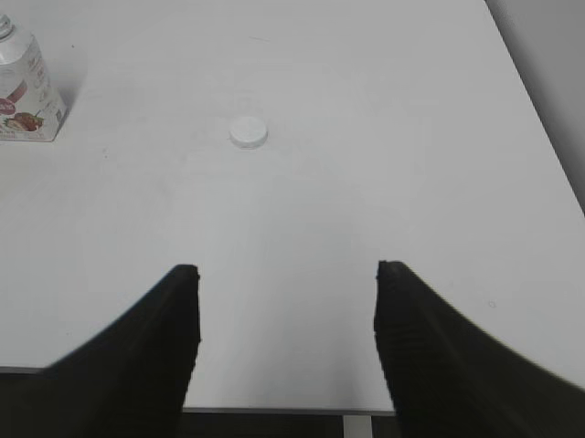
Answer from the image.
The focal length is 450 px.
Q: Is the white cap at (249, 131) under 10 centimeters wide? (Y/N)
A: Y.
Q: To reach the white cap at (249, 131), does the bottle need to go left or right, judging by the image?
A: Right.
